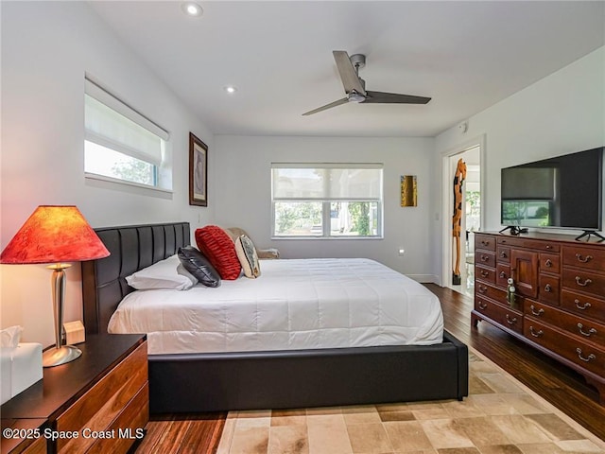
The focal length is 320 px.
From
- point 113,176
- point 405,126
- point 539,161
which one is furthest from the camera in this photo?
point 405,126

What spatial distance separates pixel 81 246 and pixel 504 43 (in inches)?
117

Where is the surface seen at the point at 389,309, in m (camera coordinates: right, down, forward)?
(0.54, 0.51, 1.99)

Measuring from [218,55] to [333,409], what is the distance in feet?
8.85

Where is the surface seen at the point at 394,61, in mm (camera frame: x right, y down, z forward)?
(768, -1374, 2660)

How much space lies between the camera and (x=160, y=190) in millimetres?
2984

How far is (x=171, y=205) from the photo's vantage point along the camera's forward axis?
10.8 ft

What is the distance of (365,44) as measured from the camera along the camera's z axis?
7.80ft

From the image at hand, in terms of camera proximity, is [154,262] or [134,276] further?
[154,262]

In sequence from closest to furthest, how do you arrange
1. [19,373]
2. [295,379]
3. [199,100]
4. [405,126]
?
[19,373] < [295,379] < [199,100] < [405,126]

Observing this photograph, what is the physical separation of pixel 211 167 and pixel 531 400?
462 cm

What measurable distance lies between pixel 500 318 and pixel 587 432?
1.27 metres

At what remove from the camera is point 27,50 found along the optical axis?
58.8 inches

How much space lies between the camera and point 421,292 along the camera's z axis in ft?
6.77

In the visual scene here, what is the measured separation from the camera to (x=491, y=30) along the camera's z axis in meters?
2.20

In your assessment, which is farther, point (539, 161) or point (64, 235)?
point (539, 161)

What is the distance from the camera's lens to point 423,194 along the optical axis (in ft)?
17.8

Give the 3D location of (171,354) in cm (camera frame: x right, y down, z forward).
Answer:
(-76, 74, 186)

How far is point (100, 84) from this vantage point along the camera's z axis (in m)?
2.08

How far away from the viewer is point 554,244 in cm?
238

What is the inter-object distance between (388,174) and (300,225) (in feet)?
5.65

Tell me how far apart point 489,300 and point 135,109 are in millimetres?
3619

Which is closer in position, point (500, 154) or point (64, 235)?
point (64, 235)
